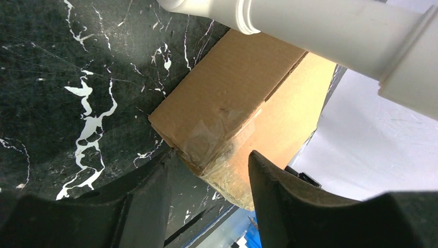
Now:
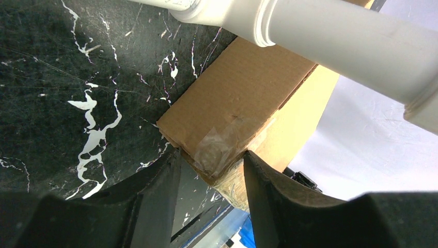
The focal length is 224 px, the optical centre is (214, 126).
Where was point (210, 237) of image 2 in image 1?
[214, 238]
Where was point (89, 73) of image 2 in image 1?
[84, 61]
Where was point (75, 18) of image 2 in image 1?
[69, 8]
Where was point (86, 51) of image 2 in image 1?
[81, 40]
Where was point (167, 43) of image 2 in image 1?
[159, 35]
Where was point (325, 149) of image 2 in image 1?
[330, 150]
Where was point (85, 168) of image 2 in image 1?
[83, 155]
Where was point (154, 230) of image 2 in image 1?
on the gripper
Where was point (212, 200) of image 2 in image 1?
[213, 198]
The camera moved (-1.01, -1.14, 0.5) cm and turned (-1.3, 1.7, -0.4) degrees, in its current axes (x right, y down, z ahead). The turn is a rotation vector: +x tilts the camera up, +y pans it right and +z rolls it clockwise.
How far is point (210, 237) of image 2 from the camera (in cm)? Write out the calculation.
Match in image 1: (214, 238)
Lens distortion: small
With the camera's turn undone = (214, 238) rotated by (1.3, -1.7, 0.4) degrees = (207, 232)
Disparity in y = 232 - 237 = -5 px, too small to triangulate
Estimated depth: about 58.9 cm
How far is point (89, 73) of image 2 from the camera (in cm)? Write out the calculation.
Match in image 1: (84, 61)
Lens distortion: small
With the camera's turn undone = (84, 61) rotated by (1.3, -1.7, 0.4) degrees = (74, 53)
Disparity in y = 53 - 73 = -20 px
Pixels from centre = 53 - 126 = -73 px
Depth = (focal length * move down - pixels from centre * move ahead) / disparity = (224 * (-1.14) - (-73) * 0.5) / (-20) = (-255.36 - (-36.5)) / (-20) = -218.86 / (-20) = 10.9 cm
